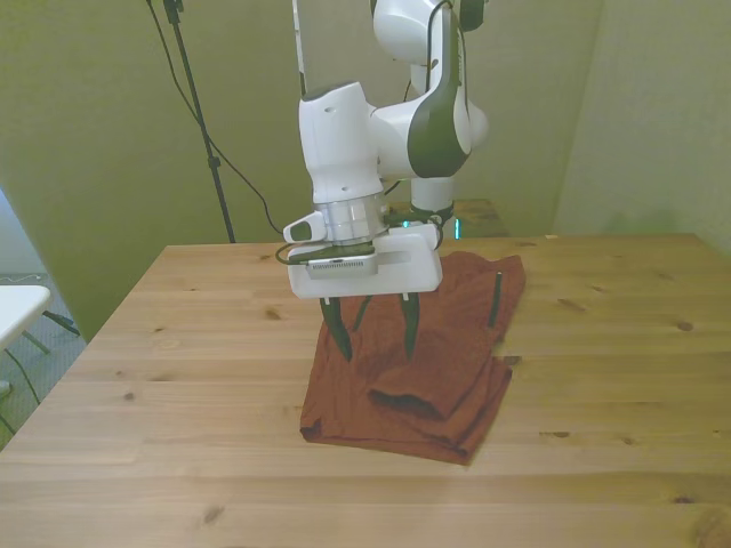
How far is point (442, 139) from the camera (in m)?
0.52
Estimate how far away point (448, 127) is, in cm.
51.4
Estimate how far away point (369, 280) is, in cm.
56.3
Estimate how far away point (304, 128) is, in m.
0.51
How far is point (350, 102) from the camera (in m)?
0.49
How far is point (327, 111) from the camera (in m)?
0.49
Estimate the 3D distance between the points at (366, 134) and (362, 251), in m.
0.14
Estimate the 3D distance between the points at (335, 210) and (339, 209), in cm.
0.6
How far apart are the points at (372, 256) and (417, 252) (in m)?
0.06
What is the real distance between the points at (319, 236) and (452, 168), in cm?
18.2
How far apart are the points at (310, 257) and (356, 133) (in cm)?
17.2
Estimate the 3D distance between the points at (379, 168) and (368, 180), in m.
0.06
